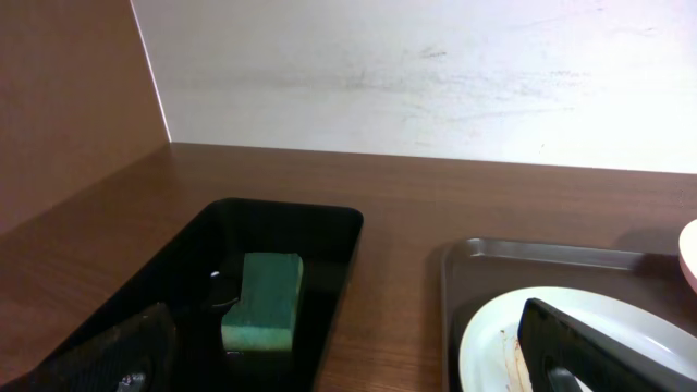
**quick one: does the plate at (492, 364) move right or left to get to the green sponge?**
left

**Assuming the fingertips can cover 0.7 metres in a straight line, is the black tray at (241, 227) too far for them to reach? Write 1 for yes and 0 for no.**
0

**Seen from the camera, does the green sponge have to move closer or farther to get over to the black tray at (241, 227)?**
farther

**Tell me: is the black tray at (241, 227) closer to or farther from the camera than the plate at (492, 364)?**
farther

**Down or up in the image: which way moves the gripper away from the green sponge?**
up

